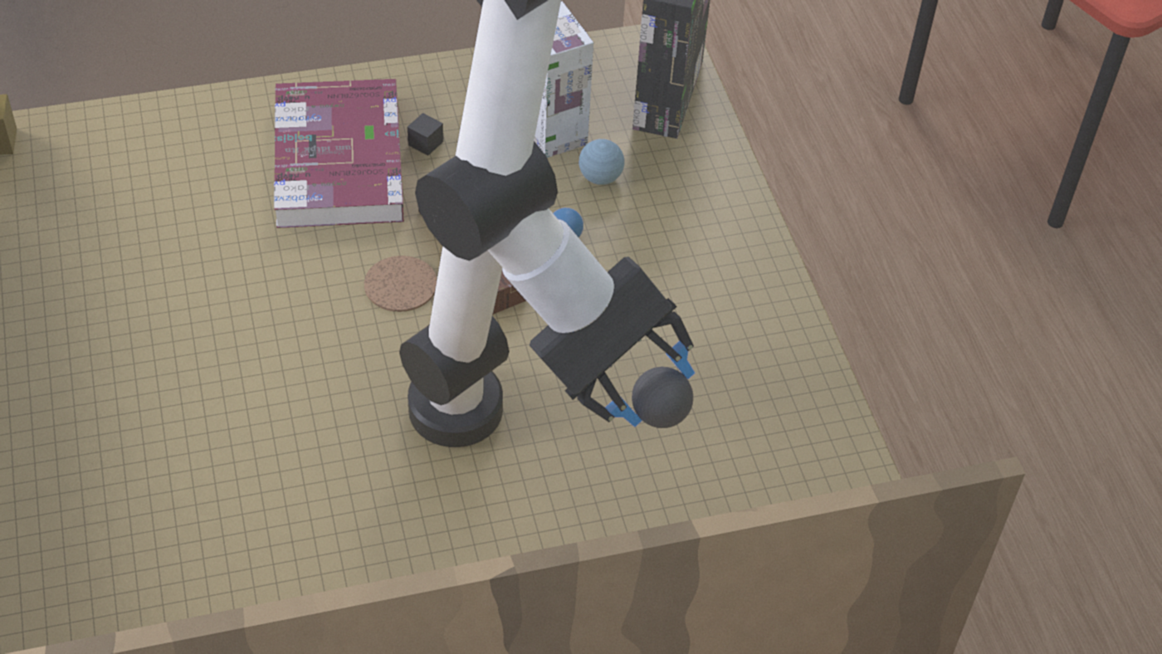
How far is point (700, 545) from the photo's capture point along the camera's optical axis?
158.2cm

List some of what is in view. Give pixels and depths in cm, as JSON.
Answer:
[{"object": "book", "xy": [337, 153], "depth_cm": 216.4}, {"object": "coaster", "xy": [400, 283], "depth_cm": 206.8}]

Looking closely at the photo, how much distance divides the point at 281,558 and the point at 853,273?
141.8 cm

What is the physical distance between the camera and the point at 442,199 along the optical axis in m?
1.414

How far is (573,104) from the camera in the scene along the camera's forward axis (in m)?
2.171

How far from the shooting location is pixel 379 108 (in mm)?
2220

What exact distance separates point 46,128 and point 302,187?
0.362 metres

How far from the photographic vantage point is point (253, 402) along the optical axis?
195.1 cm

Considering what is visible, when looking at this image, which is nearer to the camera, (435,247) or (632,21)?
(435,247)

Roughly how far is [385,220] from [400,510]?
0.424 m

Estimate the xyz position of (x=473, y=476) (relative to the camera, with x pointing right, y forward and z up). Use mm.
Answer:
(-116, 1898, -162)

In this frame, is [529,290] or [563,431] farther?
[563,431]

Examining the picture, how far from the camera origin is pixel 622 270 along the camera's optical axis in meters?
1.527

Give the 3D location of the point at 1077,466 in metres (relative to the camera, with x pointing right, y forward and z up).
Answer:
(0.771, 2.720, -0.217)

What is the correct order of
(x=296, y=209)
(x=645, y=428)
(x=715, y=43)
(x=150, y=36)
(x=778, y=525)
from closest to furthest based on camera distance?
(x=778, y=525), (x=645, y=428), (x=296, y=209), (x=150, y=36), (x=715, y=43)

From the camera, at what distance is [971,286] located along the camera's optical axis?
295.5cm

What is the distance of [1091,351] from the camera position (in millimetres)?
2873

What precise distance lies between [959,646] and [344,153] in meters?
1.123
